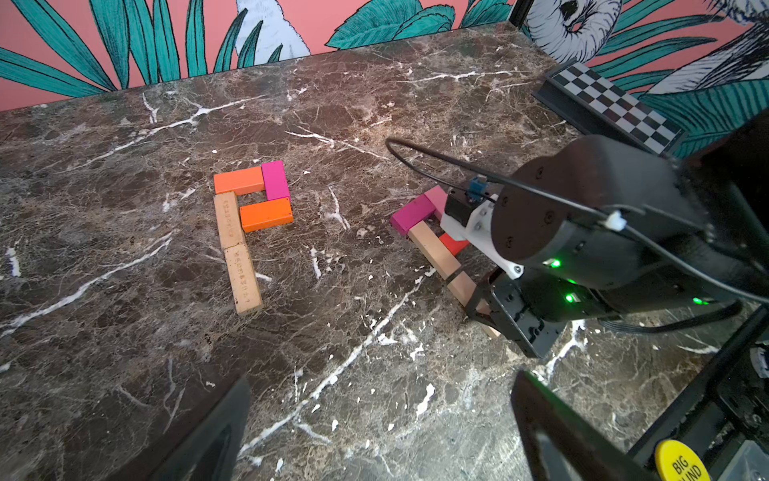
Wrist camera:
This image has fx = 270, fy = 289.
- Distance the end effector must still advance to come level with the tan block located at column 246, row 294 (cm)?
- The along-axis distance from the fingertips to the tan block located at column 246, row 294 works out to 17.0 cm.
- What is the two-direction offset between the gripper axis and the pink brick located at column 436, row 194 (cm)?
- To center the pink brick located at column 436, row 194 on the tool axis, the gripper moves 8.4 cm right and 4.0 cm down.
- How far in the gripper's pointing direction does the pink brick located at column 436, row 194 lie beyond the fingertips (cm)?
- In the gripper's forward direction, the gap from the tips to the pink brick located at column 436, row 194 measures 30.7 cm.
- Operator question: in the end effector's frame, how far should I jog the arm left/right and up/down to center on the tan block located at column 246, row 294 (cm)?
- Aligning the claw with the tan block located at column 246, row 294 in the gripper frame takes 14.1 cm left and 9.9 cm down.
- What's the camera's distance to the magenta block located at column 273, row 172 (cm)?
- From the viewpoint of this photo, the magenta block located at column 273, row 172 is 37.0 cm away.
